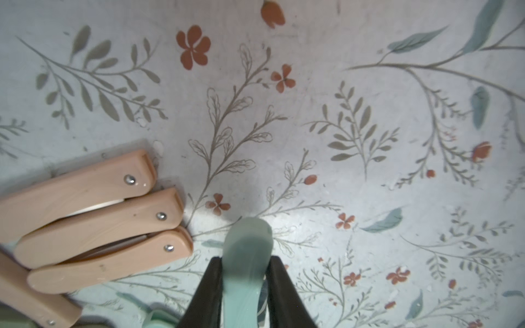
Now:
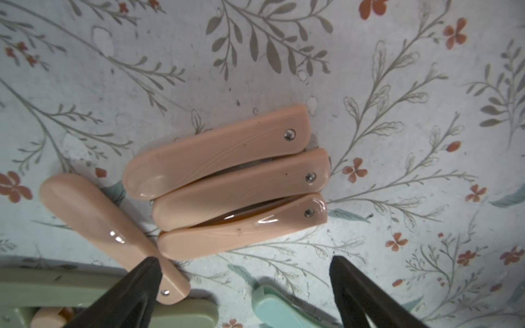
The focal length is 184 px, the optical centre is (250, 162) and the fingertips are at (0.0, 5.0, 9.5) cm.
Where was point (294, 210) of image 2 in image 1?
[153, 246]
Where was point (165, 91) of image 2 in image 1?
[11, 141]
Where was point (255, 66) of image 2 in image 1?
[93, 116]
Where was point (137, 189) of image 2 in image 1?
out of view
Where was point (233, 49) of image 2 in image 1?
[67, 101]
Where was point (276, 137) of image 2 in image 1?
[116, 182]
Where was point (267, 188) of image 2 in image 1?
[121, 227]
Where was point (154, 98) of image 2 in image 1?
[2, 148]
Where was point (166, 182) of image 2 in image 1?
[19, 227]
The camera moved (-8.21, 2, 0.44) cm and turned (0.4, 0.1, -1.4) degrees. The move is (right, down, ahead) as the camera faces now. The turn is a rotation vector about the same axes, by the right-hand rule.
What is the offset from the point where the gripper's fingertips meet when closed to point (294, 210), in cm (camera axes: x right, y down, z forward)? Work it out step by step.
Same point in image 1: (153, 246)
Lens distortion: small
With the camera's turn undone = (153, 246) rotated by (-0.4, -0.1, 1.4) degrees = (150, 245)
Parallax in x = 150 - 294 = -144 px
Pixels from centre = 150 - 250 = -100 px
Depth = (focal length * move right - pixels from centre * move ahead) / parallax = (184 * (-8.21) - (-100) * 0.44) / (-144) = (-1510.64 - (-44)) / (-144) = -1466.64 / (-144) = 10.2 cm
Right of the camera ~ 2.5 cm
Down from the camera ~ 2.5 cm
Offset = (right, down, depth) - fingertips = (2.5, 2.5, 10.2) - (0.0, 5.0, 9.5) = (2.5, -2.5, 0.7) cm
Would closing now pinch that exact spot? no
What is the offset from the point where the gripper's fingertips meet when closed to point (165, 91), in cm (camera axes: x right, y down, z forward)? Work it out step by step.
Same point in image 1: (11, 141)
Lens distortion: small
With the camera's turn undone = (11, 141) rotated by (-0.4, -0.1, 1.4) degrees = (11, 136)
Parallax in x = 11 - 165 = -154 px
Pixels from centre = 11 - 250 = -239 px
Depth = (focal length * move right - pixels from centre * move ahead) / parallax = (184 * (-8.21) - (-239) * 0.44) / (-154) = (-1510.64 - (-105.16)) / (-154) = -1405.48 / (-154) = 9.1 cm
Right of the camera ~ -4.2 cm
Down from the camera ~ -3.3 cm
Offset = (right, down, depth) - fingertips = (-4.2, -3.3, 9.1) - (0.0, 5.0, 9.5) = (-4.2, -8.3, -0.4) cm
Would closing now pinch that exact spot? no
